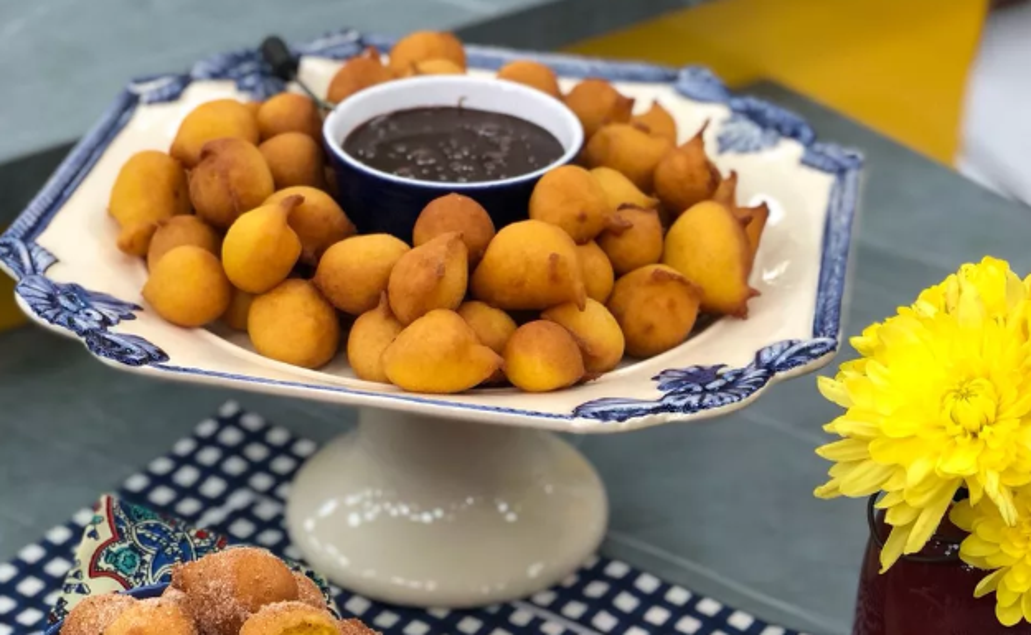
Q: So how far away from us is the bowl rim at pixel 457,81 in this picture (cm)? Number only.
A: 87
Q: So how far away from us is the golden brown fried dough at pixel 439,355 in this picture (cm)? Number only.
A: 74
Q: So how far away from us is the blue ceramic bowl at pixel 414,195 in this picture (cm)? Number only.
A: 80
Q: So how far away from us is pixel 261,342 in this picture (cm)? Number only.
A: 77
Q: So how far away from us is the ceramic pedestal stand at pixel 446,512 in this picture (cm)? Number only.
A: 86
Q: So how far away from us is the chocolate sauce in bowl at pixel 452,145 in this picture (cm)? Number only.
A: 84
